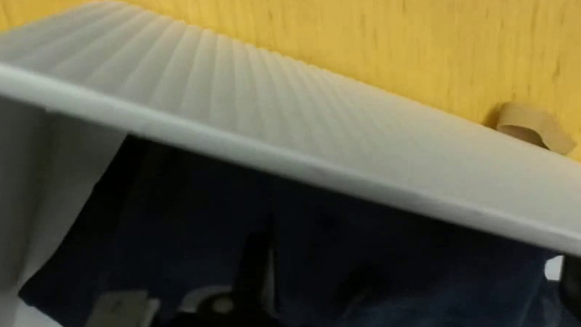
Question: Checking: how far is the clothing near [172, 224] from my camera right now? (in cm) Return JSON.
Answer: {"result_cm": 24.4}

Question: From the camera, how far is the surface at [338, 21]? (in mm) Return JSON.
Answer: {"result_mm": 253}

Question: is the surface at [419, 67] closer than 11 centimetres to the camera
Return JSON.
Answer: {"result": false}

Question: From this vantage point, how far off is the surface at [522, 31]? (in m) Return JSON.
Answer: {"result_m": 0.261}

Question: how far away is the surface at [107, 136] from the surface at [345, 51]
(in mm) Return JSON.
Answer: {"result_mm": 116}

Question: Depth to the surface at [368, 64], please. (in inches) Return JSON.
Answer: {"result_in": 10.3}

